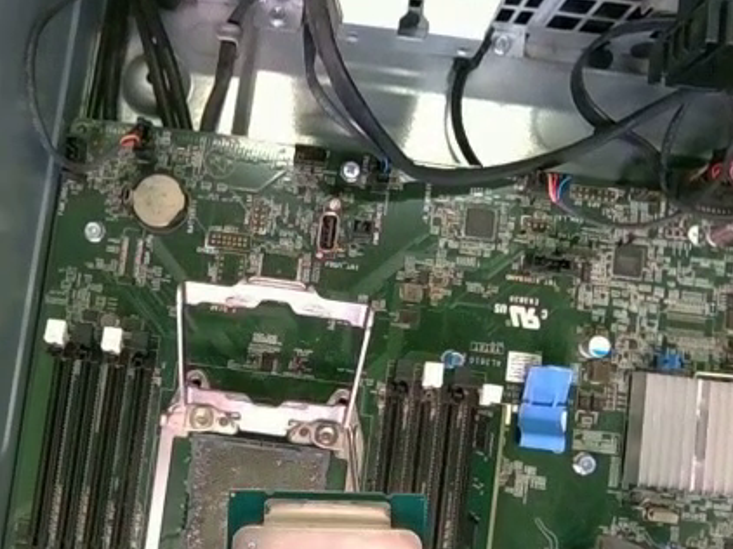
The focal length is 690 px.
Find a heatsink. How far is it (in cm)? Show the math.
Position in the image: (695, 428)
Endpoints: (688, 491), (700, 379)
Span in pixels = √((700 − 688)² + (491 − 379)²) = 113 px
Real span ≈ 4.0 cm
Distance = focal length × real span ÷ span in pixels = 690 × 4.0 ÷ 113 = 24.4 cm
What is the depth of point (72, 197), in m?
0.27
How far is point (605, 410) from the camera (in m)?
0.26
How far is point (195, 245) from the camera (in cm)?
26.4
